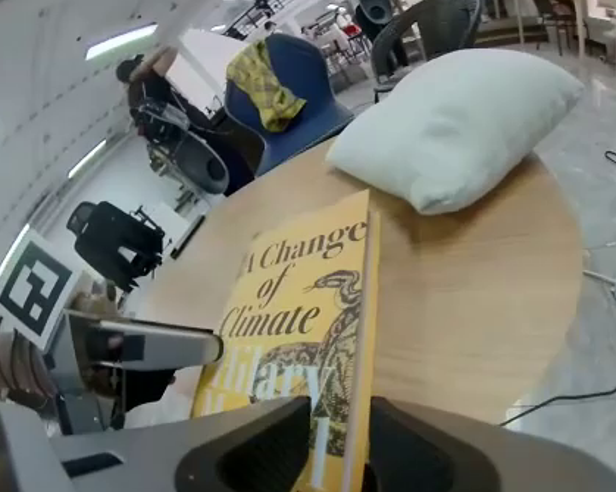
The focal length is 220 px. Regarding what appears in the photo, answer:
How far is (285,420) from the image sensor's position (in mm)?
81

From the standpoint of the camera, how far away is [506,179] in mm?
149

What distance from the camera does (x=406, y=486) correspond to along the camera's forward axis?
0.05 m

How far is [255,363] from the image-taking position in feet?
0.47

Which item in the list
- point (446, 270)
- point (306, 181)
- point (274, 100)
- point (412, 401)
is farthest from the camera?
point (274, 100)

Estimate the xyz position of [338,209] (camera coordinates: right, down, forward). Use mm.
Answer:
(26, -32, 195)

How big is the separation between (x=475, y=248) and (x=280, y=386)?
6.46 inches

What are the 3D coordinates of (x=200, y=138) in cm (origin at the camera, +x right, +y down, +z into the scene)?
(-69.9, -71.1, 139.0)

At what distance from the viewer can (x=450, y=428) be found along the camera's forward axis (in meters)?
0.05

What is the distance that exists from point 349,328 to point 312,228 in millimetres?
102

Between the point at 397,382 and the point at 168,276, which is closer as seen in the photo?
the point at 397,382

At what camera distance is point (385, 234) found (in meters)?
0.19

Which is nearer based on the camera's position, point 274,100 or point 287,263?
point 287,263

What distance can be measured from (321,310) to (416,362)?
0.07 meters

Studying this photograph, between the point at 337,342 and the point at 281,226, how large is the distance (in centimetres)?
15.3

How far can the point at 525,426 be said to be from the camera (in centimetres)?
5.2

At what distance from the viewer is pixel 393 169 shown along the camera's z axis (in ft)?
0.54

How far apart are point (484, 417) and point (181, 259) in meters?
0.69

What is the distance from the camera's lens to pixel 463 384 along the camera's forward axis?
85 millimetres

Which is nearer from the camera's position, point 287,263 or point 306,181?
point 287,263

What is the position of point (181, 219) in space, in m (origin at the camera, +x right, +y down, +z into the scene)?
(-1.631, -0.382, 2.790)

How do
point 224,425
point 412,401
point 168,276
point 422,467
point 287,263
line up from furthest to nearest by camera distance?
1. point 168,276
2. point 287,263
3. point 412,401
4. point 224,425
5. point 422,467

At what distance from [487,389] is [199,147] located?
1.74 metres
